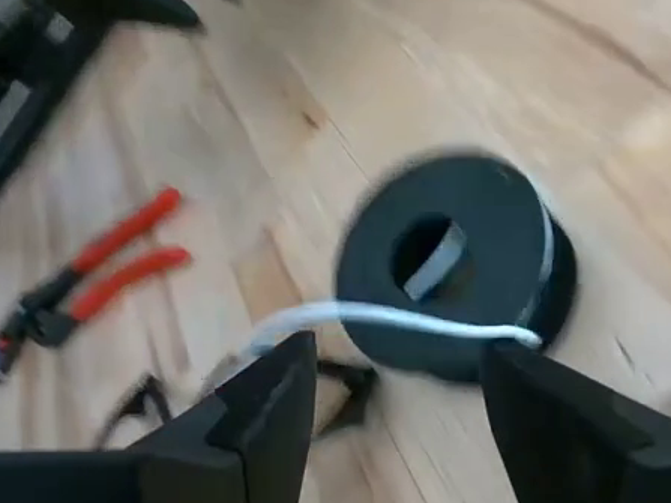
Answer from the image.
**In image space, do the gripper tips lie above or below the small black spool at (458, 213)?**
Below

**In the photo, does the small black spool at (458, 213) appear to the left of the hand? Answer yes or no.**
No

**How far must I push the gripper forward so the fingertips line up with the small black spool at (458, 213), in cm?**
4.2

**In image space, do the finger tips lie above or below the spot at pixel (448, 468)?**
Above

